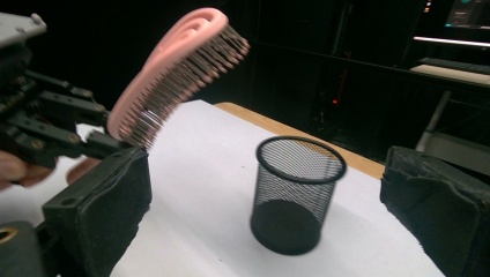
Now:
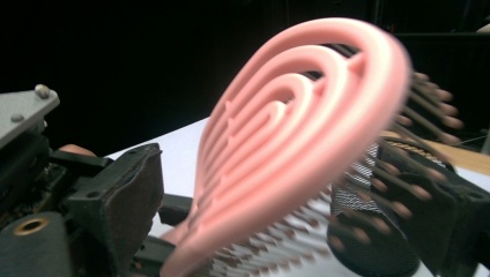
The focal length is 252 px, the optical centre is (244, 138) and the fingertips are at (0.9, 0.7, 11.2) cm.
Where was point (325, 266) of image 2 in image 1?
[242, 241]
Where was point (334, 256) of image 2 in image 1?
[252, 234]
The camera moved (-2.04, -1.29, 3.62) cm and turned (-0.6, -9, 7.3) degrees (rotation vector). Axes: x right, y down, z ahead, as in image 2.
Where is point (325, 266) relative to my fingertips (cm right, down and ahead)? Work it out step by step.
Same point in image 1: (242, 241)
Lens distortion: small
With the camera's turn undone = (242, 241) rotated by (0.6, 9, -7.3) degrees = (295, 236)
Parallax in x = 295 − 325 = -30 px
Pixels from centre = 295 − 244 = 51 px
Depth = (focal length × move right − pixels from centre × move ahead) ÷ parallax = (252 × (-2.04) − 51 × 3.62) ÷ (-30) = (-514.08 − 184.62) ÷ (-30) = -698.7 ÷ (-30) = 23.3 cm
Right of the camera = (x − centre x) × depth ÷ focal length = (325 − 244) × 23.3 ÷ 252 = 7.5 cm
Down from the camera = (y − centre y) × depth ÷ focal length = (266 − 138) × 23.3 ÷ 252 = 11.8 cm
From the fingertips = (right, down, depth) − fingertips = (7.5, 11.8, 23.3) − (0.9, 0.7, 11.2) = (6.6, 11.1, 12.1) cm
Is that point where the fingertips would close? no
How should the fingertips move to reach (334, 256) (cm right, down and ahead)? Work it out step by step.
Same point in image 1: (252, 234)
Lens distortion: small
With the camera's turn undone = (252, 234) rotated by (0.6, 9, -7.3) degrees = (304, 229)
Parallax in x = 304 − 334 = -30 px
Pixels from centre = 304 − 244 = 60 px
Depth = (focal length × move right − pixels from centre × move ahead) ÷ parallax = (252 × (-2.04) − 60 × 3.62) ÷ (-30) = (-514.08 − 217.2) ÷ (-30) = -731.28 ÷ (-30) = 24.4 cm
Right of the camera ≈ 8.8 cm
Down from the camera ≈ 11.6 cm
From the fingertips = (right, down, depth) − fingertips = (8.8, 11.6, 24.4) − (0.9, 0.7, 11.2) = (7.9, 10.9, 13.2) cm
Is that point where the fingertips would close? no
